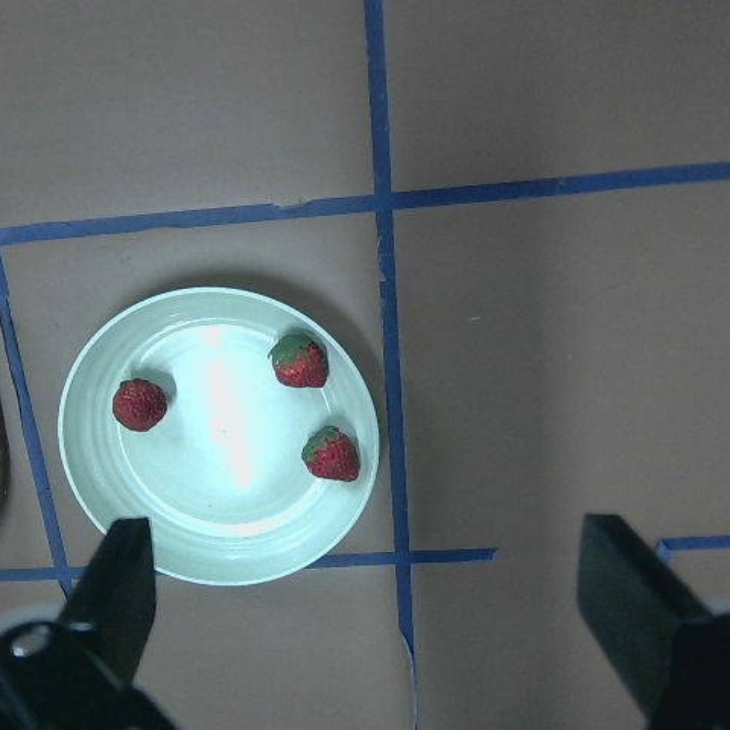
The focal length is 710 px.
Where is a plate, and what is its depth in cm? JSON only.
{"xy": [228, 495], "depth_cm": 46.2}
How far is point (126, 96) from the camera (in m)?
0.399
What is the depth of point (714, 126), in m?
0.385
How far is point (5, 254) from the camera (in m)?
0.430
